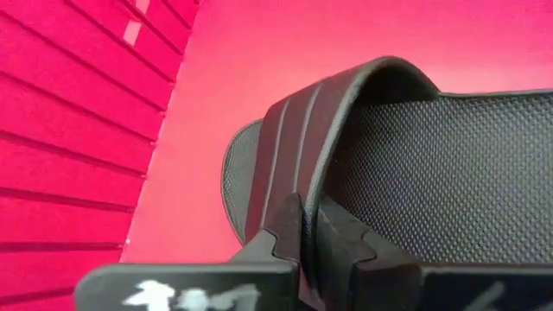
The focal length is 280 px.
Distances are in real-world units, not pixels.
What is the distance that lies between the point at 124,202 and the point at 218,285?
9.41 inches

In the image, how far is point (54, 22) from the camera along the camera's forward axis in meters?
0.177

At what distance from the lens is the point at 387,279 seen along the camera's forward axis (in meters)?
0.045

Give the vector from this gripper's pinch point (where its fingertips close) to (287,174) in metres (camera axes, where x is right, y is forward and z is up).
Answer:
(-0.007, 0.007, 0.011)

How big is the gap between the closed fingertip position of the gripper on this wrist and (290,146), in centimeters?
2.7

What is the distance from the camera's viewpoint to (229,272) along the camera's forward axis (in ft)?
0.111

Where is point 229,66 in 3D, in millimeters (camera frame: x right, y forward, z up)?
(-44, 255, 82)

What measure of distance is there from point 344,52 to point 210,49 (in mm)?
131

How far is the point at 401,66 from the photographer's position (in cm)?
12.5

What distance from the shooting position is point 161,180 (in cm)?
24.6

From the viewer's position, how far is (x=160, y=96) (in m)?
0.260

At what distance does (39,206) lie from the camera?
182 millimetres

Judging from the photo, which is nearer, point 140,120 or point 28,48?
point 28,48

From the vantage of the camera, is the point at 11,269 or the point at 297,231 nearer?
the point at 297,231

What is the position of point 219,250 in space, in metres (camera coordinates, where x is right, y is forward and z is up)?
(-0.044, 0.209, -0.070)

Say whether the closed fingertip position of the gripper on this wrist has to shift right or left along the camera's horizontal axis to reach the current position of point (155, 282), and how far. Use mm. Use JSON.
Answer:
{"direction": "left", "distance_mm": 26}

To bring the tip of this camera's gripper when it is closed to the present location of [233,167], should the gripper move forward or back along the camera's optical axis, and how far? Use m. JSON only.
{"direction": "forward", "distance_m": 0.083}

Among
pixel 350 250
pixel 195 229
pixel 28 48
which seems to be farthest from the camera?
pixel 195 229

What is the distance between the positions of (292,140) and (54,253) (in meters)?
0.193

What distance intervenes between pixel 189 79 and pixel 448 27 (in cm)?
21.7

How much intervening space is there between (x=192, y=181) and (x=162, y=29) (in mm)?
143

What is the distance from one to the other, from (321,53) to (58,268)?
0.822 ft

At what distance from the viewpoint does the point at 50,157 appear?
18.4 centimetres

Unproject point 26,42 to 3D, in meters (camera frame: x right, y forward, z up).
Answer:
(-0.151, 0.166, 0.069)

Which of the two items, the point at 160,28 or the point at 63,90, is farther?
the point at 160,28

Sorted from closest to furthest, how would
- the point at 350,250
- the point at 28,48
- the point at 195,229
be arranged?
the point at 350,250
the point at 28,48
the point at 195,229

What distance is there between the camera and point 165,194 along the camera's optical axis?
0.241 m
